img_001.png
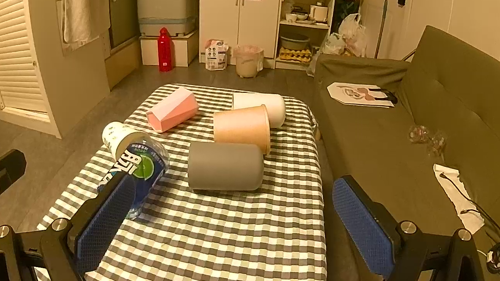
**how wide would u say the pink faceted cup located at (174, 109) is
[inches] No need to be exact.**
2 inches

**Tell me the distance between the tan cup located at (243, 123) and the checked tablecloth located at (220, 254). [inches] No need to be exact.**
8 inches

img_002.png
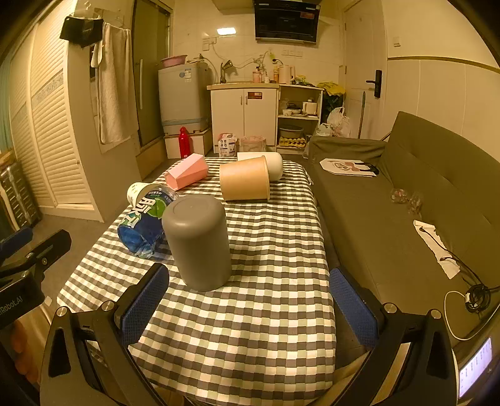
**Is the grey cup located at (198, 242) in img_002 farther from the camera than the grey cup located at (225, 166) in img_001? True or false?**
false

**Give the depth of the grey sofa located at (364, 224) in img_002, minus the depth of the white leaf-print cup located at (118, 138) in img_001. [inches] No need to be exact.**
12 inches

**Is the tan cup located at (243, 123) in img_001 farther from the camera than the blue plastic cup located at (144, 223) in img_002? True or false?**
true

